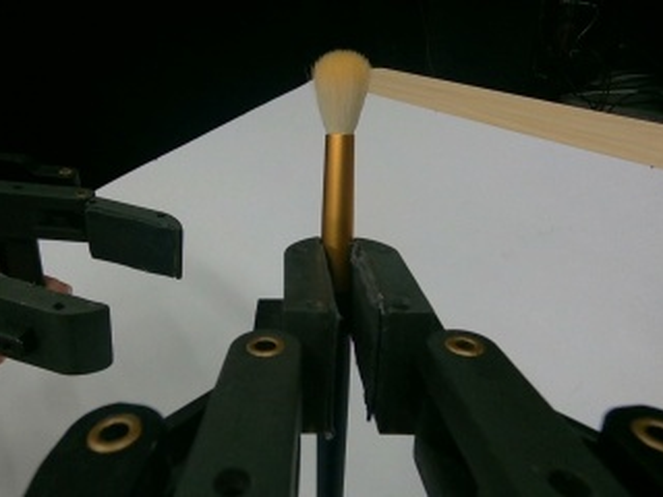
Of the spot at x=562, y=355 and the spot at x=102, y=152, nearest the camera position is the spot at x=562, y=355.
The vector from the brush at x=338, y=185 to the spot at x=562, y=355 has a length of 8.2 inches.
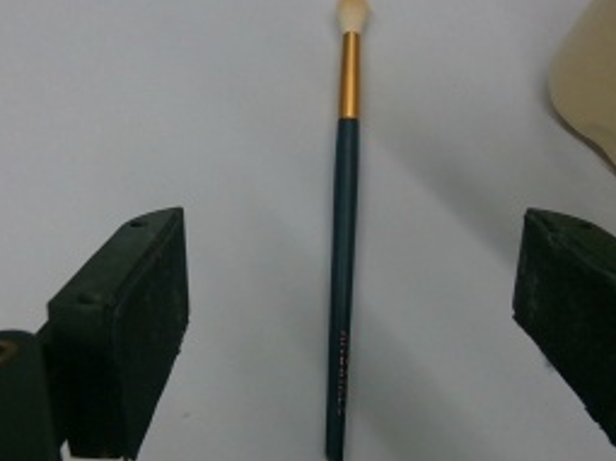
Of the spot at x=315, y=387 and the spot at x=334, y=100, nearest the camera position is the spot at x=315, y=387.
The vector from the spot at x=588, y=61 to the thin makeup brush at x=344, y=247 has a length of 3.6 inches.
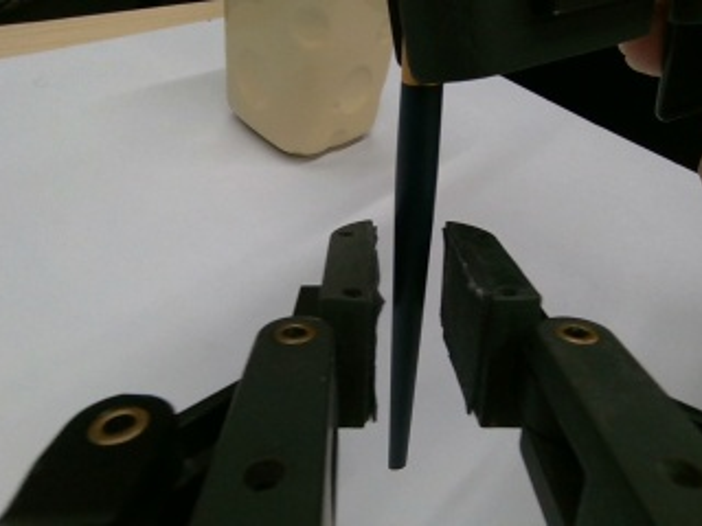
Of the dark tapered handle at x=411, y=329 and the cup at x=301, y=66, nearest the camera position is the dark tapered handle.
The vector from the spot at x=363, y=88 to the dark tapered handle at x=411, y=329 has a length of 8.7 inches.
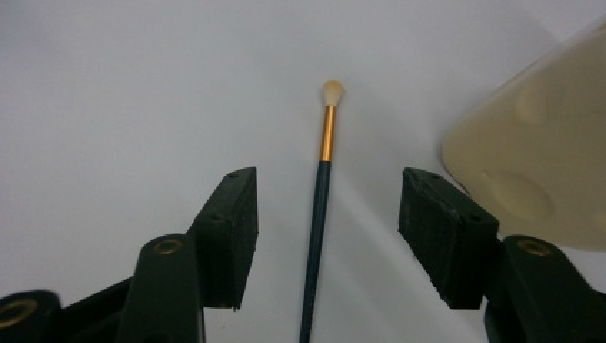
Of the spot at x=50, y=300 and the handle at x=319, y=215, nearest the camera position is the spot at x=50, y=300.
The vector from the spot at x=173, y=99 to the spot at x=269, y=59 has a length of 2.5 inches.
